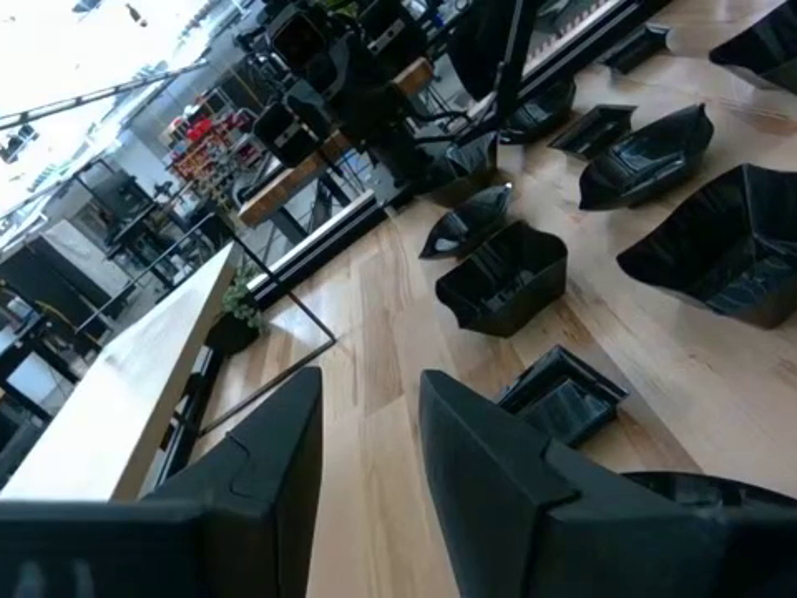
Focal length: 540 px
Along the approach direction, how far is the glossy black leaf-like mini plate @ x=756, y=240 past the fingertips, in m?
Approx. 0.203 m.

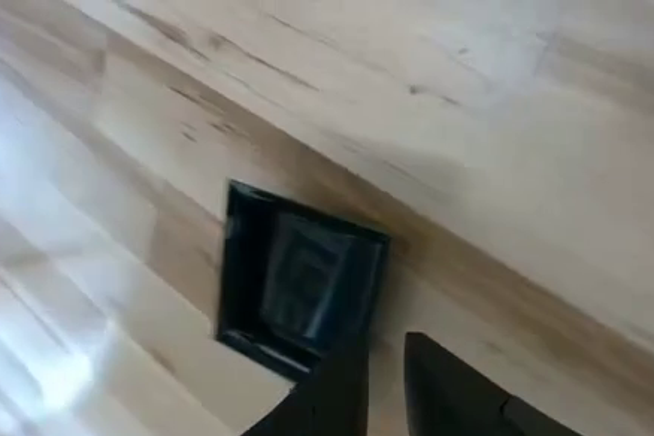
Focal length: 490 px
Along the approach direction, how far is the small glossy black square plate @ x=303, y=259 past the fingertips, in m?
Approx. 0.060 m.

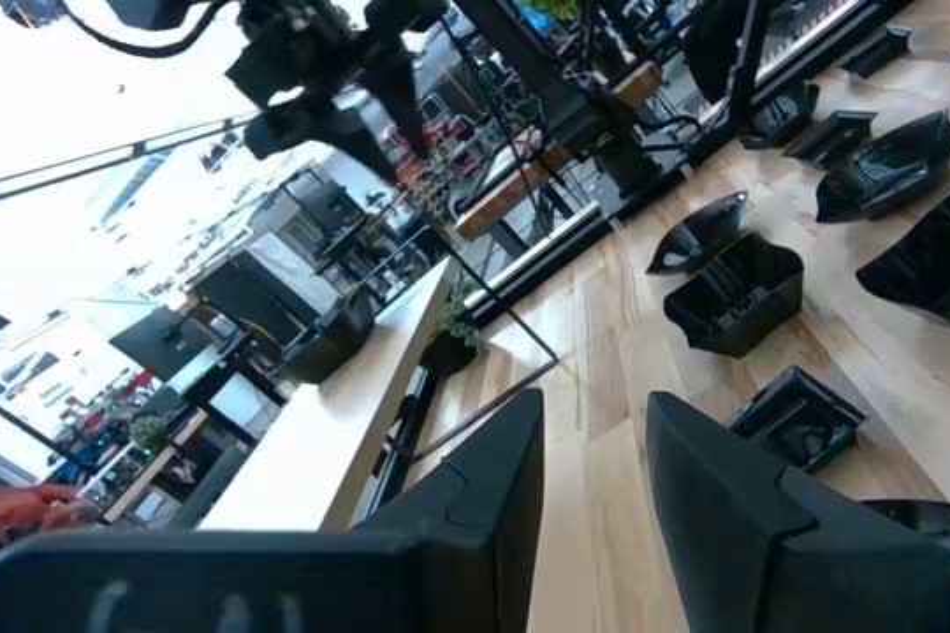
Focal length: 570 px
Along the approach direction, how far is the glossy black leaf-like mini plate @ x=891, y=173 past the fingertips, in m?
Approx. 0.331 m.

